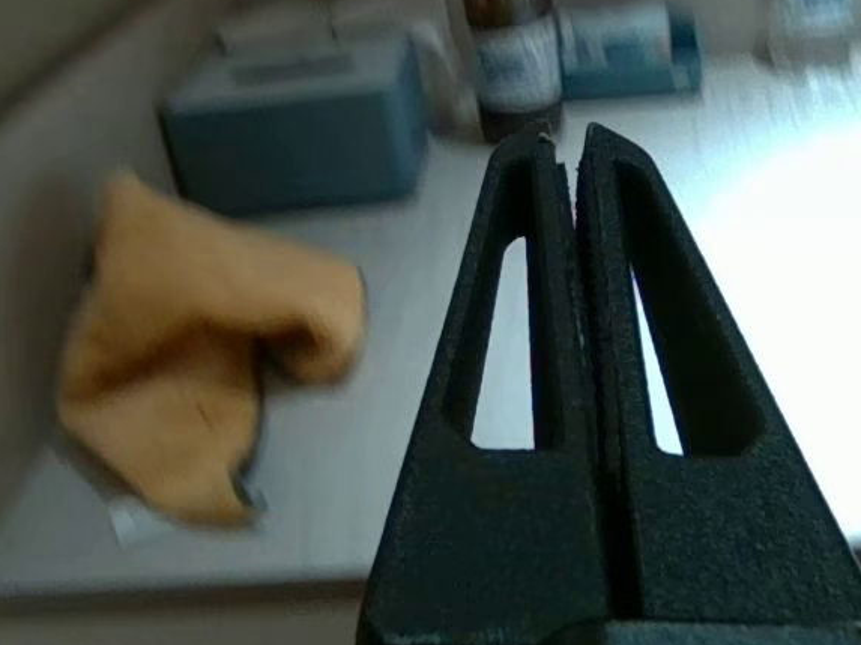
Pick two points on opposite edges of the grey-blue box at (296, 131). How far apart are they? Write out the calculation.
True size ≈ 10.8 cm
Opposite edges: (287, 58), (306, 208)
Apparent size = √((306 − 287)² + (208 − 58)²) = 151 px
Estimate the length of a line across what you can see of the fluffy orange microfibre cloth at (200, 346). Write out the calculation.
True size ≈ 14.6 cm
Opposite edges: (139, 494), (250, 227)
Apparent size = √((250 − 139)² + (494 − 227)²) = 289 px
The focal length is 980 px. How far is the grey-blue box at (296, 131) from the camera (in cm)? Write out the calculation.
Depth = focal length × true size ÷ apparent size = 980 × 10.8 ÷ 151 = 70.1 cm
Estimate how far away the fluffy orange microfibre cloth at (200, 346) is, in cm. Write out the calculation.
Depth = focal length × true size ÷ apparent size = 980 × 14.6 ÷ 289 = 49.5 cm
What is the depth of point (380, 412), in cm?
48.1
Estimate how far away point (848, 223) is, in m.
0.576
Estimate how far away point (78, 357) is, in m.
0.478
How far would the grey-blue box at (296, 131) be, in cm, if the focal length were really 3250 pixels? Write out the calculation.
Depth = focal length × true size ÷ apparent size = 3250 × 10.8 ÷ 151 = 232.5 cm
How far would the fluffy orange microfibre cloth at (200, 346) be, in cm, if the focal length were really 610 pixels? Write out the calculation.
Depth = focal length × true size ÷ apparent size = 610 × 14.6 ÷ 289 = 30.8 cm
